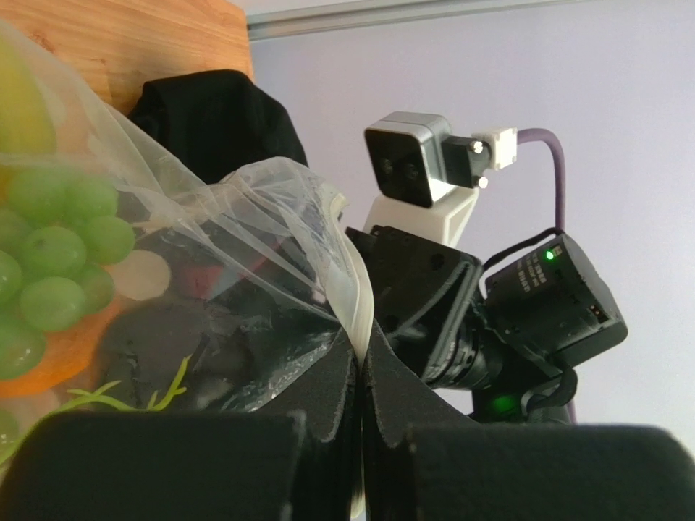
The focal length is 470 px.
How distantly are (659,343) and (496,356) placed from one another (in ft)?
2.151

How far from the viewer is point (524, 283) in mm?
255

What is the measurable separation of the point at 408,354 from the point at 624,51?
26.55 inches

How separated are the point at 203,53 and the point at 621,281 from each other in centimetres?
69.8

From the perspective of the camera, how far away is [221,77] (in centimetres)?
40.2

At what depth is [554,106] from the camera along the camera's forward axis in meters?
0.688

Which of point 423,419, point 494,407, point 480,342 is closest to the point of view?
point 423,419

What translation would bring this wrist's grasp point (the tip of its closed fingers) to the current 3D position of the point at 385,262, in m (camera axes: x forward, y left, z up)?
(0.077, -0.014, 0.019)

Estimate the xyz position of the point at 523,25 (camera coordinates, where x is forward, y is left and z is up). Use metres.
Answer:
(0.664, -0.253, 0.337)

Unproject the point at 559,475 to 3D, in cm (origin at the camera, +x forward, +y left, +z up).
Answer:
(3.1, -1.4, -1.4)

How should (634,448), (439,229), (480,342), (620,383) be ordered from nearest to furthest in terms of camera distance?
1. (634,448)
2. (439,229)
3. (480,342)
4. (620,383)

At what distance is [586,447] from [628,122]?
0.788m

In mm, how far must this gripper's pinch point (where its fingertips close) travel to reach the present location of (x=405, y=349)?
56

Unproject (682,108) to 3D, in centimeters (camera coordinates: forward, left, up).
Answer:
(65.9, -48.4, 22.0)

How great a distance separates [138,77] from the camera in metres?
0.412

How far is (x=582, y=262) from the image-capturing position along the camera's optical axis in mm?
247

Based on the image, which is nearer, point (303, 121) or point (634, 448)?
point (634, 448)

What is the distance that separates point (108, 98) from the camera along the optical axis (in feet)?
1.223

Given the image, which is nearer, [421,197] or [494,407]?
[421,197]

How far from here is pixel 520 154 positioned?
0.715 m

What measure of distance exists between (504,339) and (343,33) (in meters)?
0.595

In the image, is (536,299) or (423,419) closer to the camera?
(423,419)

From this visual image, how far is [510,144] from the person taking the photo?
0.786 feet

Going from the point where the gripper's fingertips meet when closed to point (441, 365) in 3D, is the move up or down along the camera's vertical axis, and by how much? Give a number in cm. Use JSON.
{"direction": "down", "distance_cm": 2.5}

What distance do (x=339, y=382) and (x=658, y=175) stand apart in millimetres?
777

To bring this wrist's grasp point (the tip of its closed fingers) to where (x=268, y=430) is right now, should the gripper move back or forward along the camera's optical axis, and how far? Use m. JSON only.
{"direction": "back", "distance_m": 0.116}

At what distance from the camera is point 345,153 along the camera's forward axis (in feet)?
2.484
